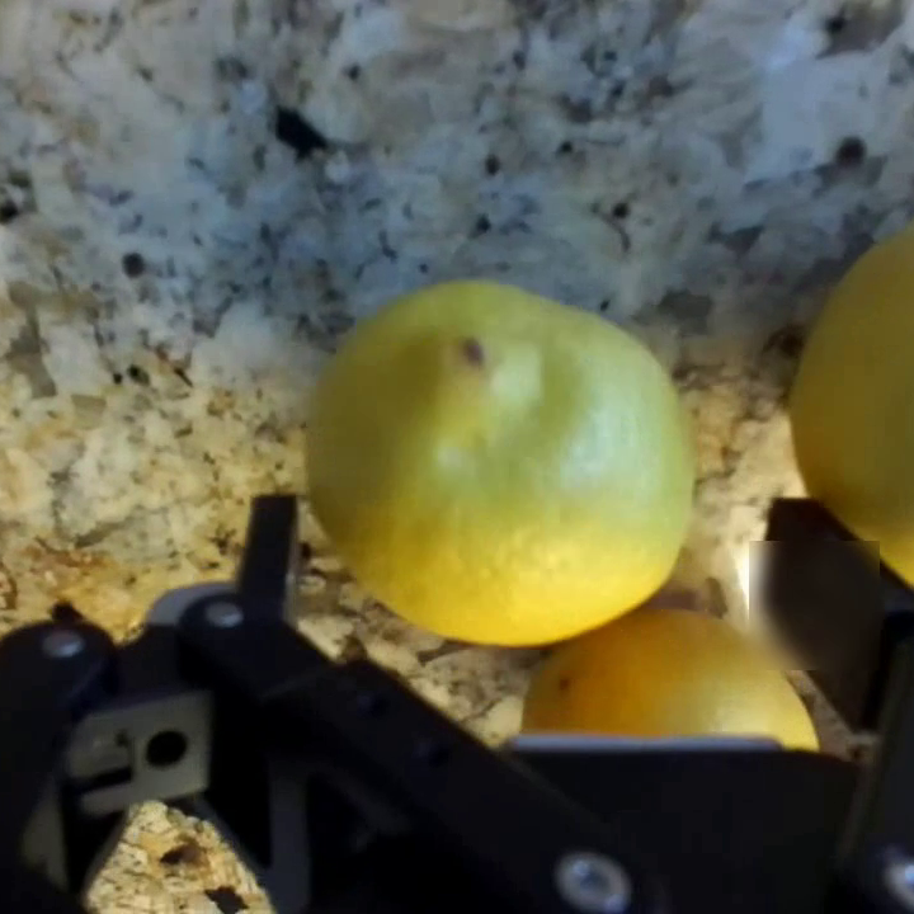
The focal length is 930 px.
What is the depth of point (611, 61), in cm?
15.7
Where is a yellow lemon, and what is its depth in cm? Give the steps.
Location: (658, 677)
Edges: (542, 666), (788, 681)
Size in the image = √((788 - 542)² + (681 - 666)²) = 246 px
True size ≈ 4.6 cm
Depth = focal length × true size / size in the image = 930 × 4.6 / 246 = 17.4 cm
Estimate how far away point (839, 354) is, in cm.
14.7
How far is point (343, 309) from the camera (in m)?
0.18
